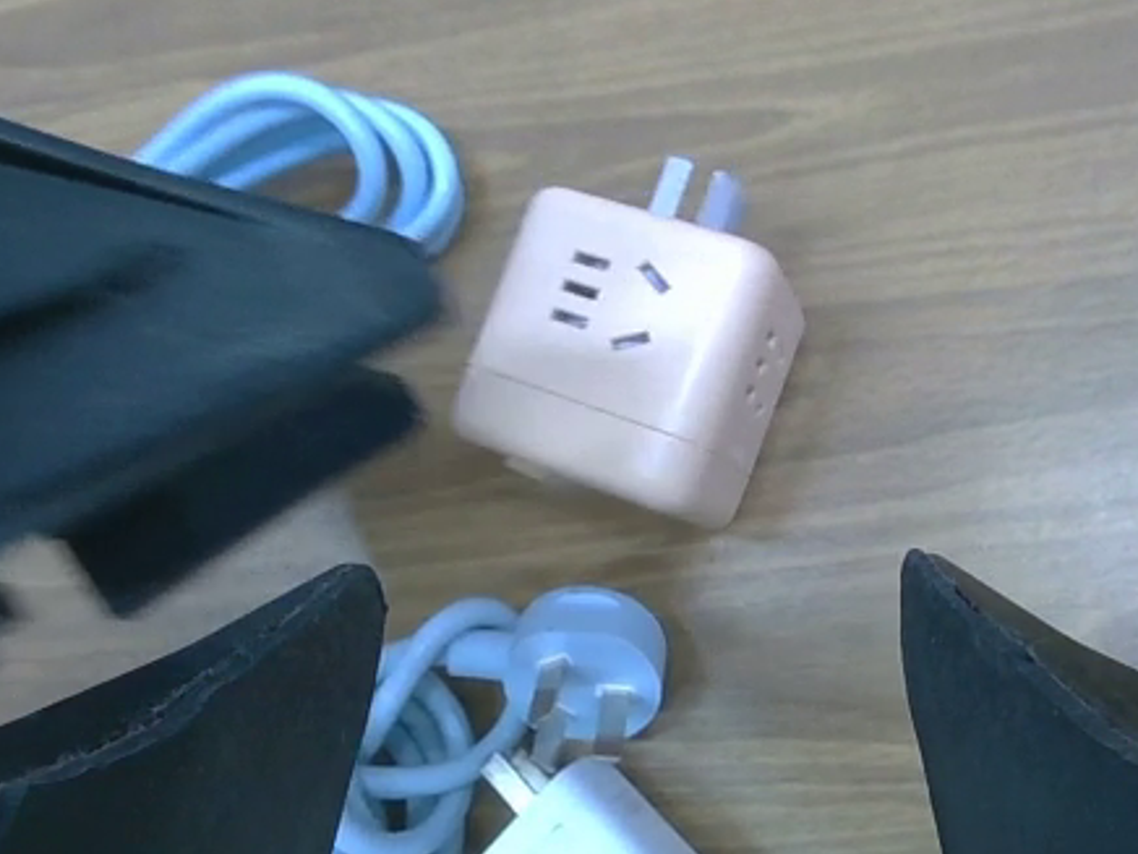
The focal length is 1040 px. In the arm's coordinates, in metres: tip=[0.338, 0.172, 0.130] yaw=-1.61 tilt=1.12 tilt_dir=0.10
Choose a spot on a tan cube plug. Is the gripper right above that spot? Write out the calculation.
Tan cube plug: pixel (643, 330)
Spot straight below the gripper: (771, 626)
Gap right in the image ~ -0.013 m
Gap up in the image ~ 0.056 m
Image right, in the arm's axes = (cos(yaw), sin(yaw)) = (cos(-1.61), sin(-1.61)) = (-0.039, -0.999)
Image up, in the arm's axes = (-sin(yaw), cos(yaw)) = (0.999, -0.039)
Move = gap right * image right + gap up * image up = -0.013 * (-0.039, -0.999) + 0.056 * (0.999, -0.039) = (0.056, 0.011) m
Goal = tip + move = (0.338, 0.172) + (0.056, 0.011) = (0.394, 0.183) m
Length of the move = sqrt(0.056**2 + 0.011**2) = 0.057 m
Lined up (within 0.02 m)? 0.057 >= 0.02, so no
